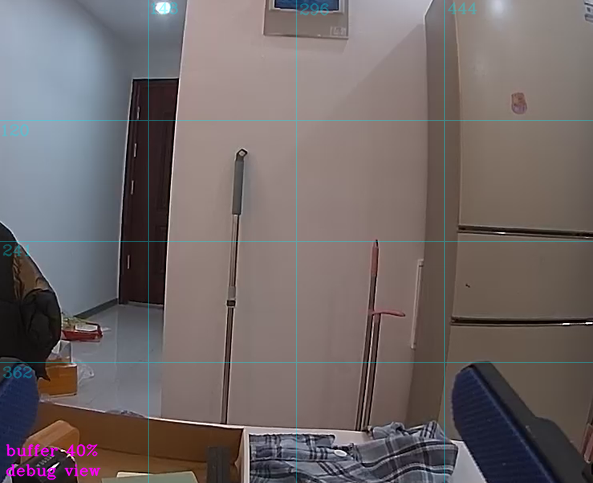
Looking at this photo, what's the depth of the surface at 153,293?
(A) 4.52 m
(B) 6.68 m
A
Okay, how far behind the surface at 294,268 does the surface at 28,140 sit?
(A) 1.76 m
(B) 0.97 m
B
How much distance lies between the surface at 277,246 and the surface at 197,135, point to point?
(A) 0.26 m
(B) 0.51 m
B
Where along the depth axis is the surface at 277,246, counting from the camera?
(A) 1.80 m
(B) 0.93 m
A
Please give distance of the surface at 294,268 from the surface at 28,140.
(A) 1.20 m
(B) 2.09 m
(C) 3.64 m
B
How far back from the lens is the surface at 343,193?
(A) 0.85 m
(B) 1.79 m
B
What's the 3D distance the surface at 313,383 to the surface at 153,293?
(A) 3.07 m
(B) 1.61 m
A
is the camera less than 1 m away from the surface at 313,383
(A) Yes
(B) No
B
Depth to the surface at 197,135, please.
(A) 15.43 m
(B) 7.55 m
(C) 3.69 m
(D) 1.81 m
D
